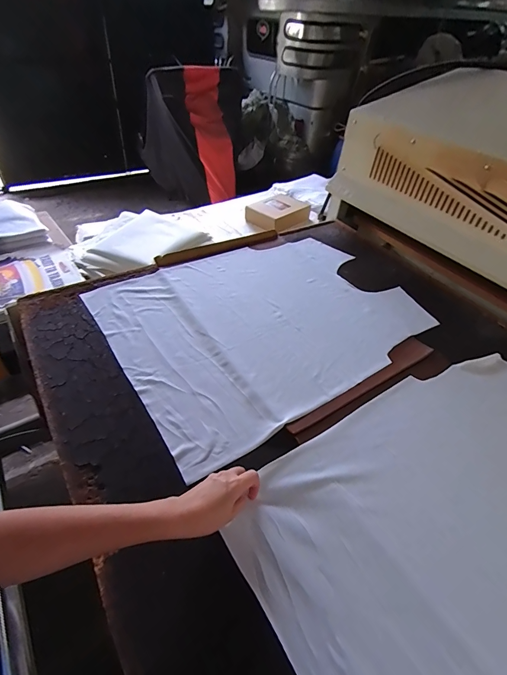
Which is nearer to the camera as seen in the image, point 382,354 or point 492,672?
point 492,672

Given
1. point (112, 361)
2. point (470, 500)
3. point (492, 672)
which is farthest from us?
point (112, 361)

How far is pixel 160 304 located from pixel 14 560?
1.890 feet

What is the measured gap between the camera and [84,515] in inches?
14.37

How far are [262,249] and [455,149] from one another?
56.7cm

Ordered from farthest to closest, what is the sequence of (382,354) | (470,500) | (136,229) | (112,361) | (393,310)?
(136,229)
(393,310)
(382,354)
(112,361)
(470,500)

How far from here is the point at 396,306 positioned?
897mm

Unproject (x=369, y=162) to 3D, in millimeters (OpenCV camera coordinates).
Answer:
(371, -560, 1092)

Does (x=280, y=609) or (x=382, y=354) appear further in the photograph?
(x=382, y=354)

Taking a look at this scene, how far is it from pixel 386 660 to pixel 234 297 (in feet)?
2.277

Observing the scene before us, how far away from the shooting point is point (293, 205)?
5.528ft

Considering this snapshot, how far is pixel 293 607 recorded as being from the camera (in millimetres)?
432

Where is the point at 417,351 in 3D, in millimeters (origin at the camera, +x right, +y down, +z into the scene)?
(371, 31, 774)

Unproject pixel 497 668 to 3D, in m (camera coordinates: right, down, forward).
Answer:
(0.285, 0.387, 0.400)

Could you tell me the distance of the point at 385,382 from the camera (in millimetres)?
700

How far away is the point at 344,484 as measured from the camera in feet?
1.782

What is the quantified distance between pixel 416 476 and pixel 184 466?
380 millimetres

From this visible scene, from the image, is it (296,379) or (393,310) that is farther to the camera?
(393,310)

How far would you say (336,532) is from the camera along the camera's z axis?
0.497 metres

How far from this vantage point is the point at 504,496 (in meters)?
0.567

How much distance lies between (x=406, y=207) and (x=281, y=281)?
49.1 cm

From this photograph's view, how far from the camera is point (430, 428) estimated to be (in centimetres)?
63.7

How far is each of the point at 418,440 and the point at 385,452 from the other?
7.6cm
